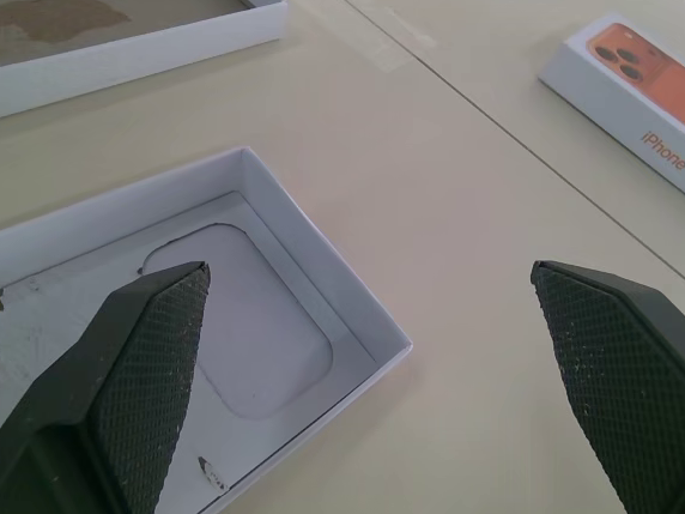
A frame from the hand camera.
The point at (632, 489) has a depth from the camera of 72 millimeters.
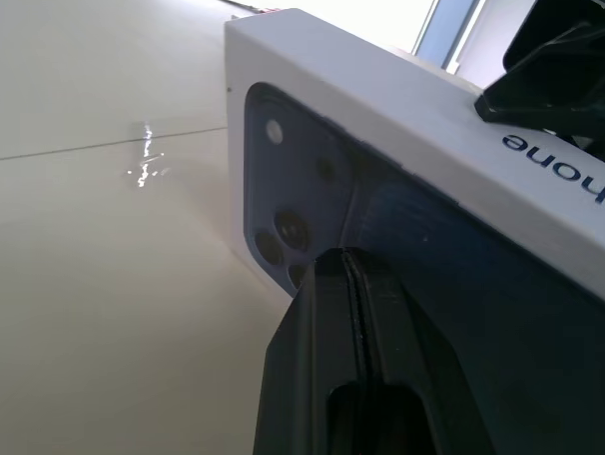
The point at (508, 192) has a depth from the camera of 69 millimeters.
